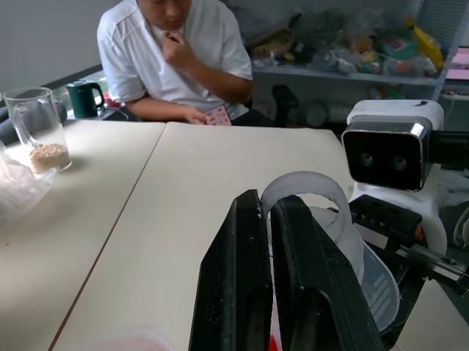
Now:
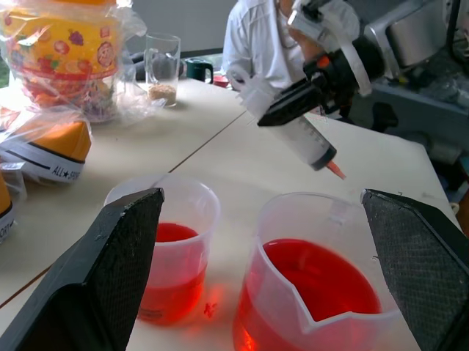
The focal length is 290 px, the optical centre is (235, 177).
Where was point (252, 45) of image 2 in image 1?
[134, 61]
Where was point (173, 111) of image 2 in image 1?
[71, 174]
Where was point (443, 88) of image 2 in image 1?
[325, 60]
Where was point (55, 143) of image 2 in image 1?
out of view
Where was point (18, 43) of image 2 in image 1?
out of view
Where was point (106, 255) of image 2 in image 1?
on the gripper
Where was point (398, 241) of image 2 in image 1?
on the gripper
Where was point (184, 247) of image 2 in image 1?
out of view
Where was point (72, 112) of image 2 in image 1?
out of view
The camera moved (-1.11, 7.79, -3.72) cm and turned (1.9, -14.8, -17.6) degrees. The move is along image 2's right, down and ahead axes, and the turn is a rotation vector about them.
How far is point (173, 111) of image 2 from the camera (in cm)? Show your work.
Match in image 1: (71, 174)
Lens distortion: small
With the camera's turn undone = (71, 174) rotated by (-1.9, 14.8, 17.6) degrees = (164, 150)
Disparity in y = 150 − 111 = 39 px
Pixels from centre = 150 − 177 = -27 px
Depth = (focal length × move down − pixels from centre × move ahead) ÷ disparity = (290 × 7.79 − (-27) × (-3.72)) ÷ 39 = (2259.1 − 100.44) ÷ 39 = 2158.66 ÷ 39 = 55.4 cm
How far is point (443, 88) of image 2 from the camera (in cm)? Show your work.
Match in image 1: (325, 60)
Lens distortion: small
With the camera's turn undone = (325, 60) rotated by (-1.9, 14.8, 17.6) degrees = (450, 104)
Disparity in y = 104 − 88 = 16 px
Pixels from centre = 104 − 177 = -73 px
Depth = (focal length × move down − pixels from centre × move ahead) ÷ disparity = (290 × 7.79 − (-73) × (-3.72)) ÷ 16 = (2259.1 − 271.56) ÷ 16 = 1987.54 ÷ 16 = 124.2 cm
